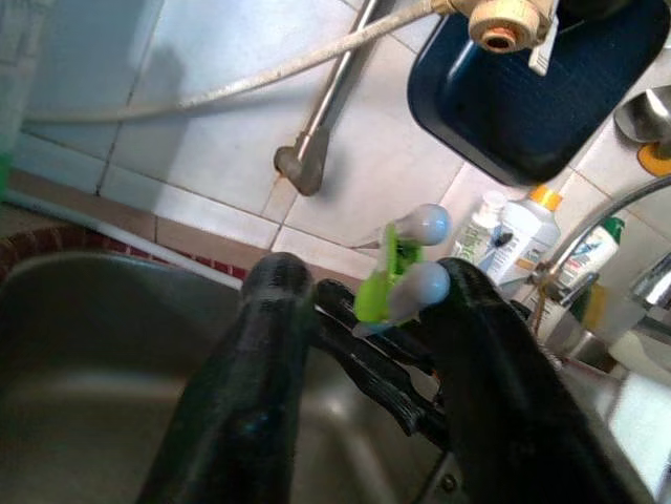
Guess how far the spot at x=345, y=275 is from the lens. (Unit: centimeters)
~57.1 centimeters.
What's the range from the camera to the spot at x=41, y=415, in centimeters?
~35.2 centimeters.
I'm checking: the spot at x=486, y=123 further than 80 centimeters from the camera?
No.
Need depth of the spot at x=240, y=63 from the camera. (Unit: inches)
~16.0 inches.
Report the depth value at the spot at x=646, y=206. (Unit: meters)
~0.700 meters.
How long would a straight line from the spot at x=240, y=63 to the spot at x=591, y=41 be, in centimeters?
~39.1 centimeters.
